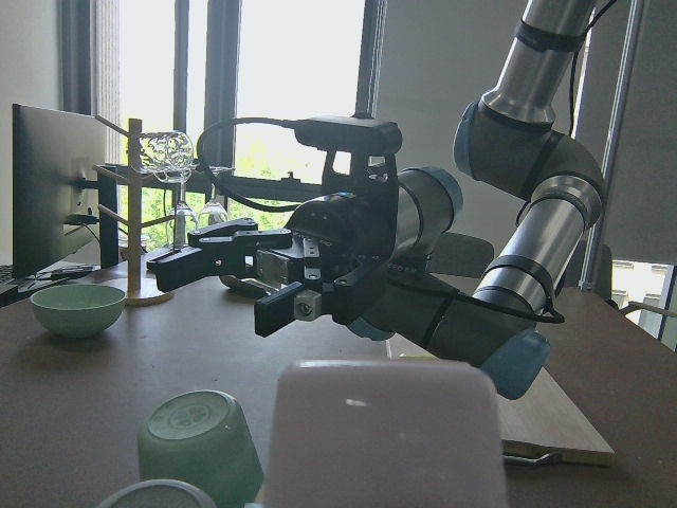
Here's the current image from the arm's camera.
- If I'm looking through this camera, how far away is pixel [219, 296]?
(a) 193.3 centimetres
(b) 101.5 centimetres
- (b)
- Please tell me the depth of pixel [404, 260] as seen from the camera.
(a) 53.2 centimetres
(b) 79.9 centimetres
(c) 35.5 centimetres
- (a)
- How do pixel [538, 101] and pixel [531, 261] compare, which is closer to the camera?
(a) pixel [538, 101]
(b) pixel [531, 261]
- (b)
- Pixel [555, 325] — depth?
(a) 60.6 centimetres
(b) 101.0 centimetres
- (b)
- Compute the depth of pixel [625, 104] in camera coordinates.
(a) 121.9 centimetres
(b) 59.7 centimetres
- (a)
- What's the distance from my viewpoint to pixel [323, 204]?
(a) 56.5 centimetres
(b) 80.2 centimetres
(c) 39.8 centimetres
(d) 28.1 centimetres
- (c)
